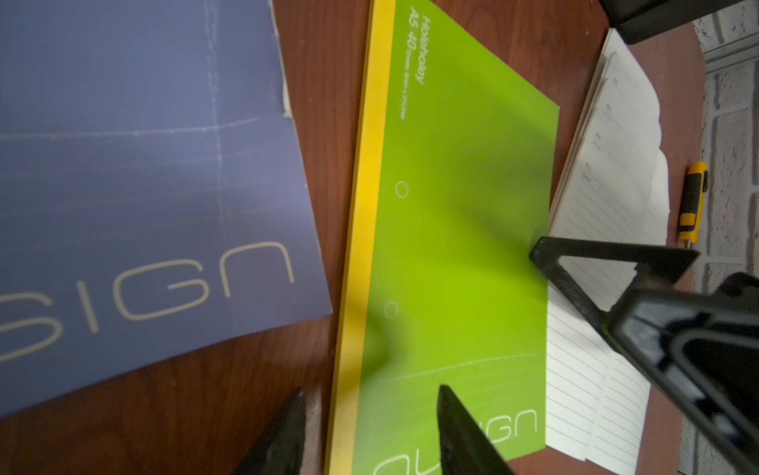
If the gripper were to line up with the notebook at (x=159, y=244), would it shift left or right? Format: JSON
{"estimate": "left"}

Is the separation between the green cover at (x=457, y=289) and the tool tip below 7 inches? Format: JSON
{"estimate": true}

